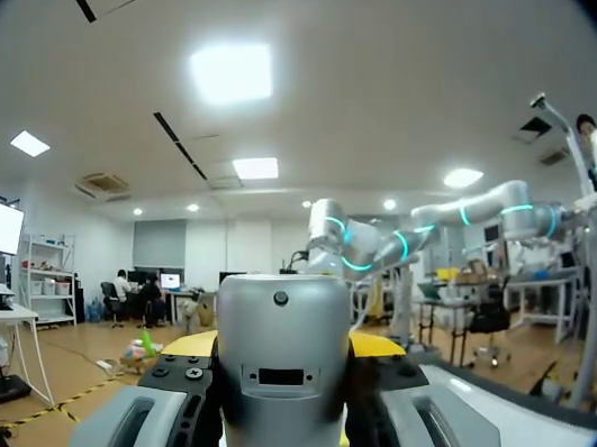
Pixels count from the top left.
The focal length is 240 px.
Input: Let me know the depth of the point at column 233, row 239.
Output: 4.86 meters
Input: Please determine how far apart the point at column 100, row 298 and the point at column 223, row 163 are.
Output: 3.90 meters
Input: Range to the point at column 100, row 298?
Output: 3.50 meters
Input: Depth estimate for the point at column 151, row 113, please.
Output: 1.86 meters
Input: How far into the scene is the point at column 280, row 357, counting from the camera?
Output: 0.07 meters
Input: Work out which of the point at column 224, row 143 and the point at column 223, row 163 is closer to the camera.
Output: the point at column 224, row 143
Input: If I'm looking through this camera, how far away is the point at column 335, row 100?
Output: 2.06 meters
Input: Distance, the point at column 233, row 239 to the point at column 335, row 100?
Output: 3.63 meters
